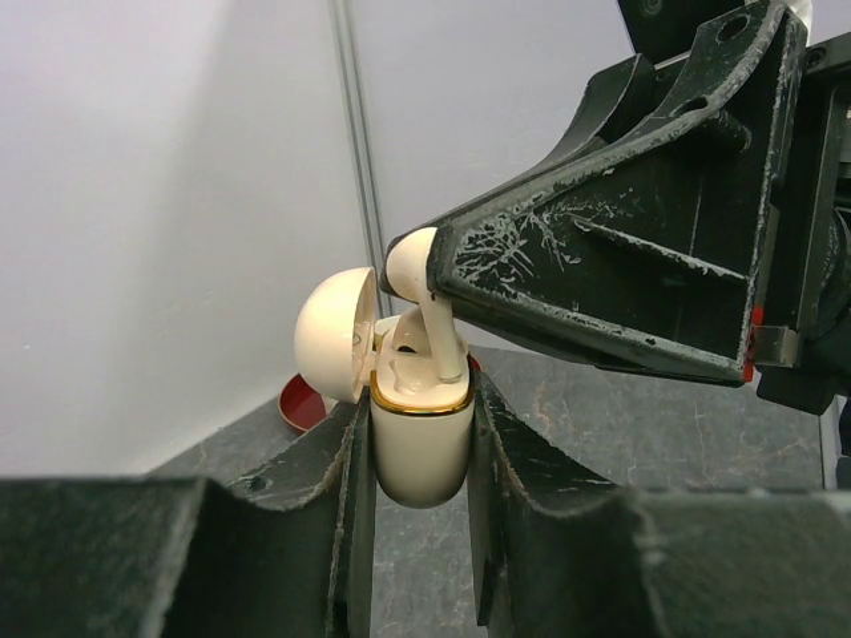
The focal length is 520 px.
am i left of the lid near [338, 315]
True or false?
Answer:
False.
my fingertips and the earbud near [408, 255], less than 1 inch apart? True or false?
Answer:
False.
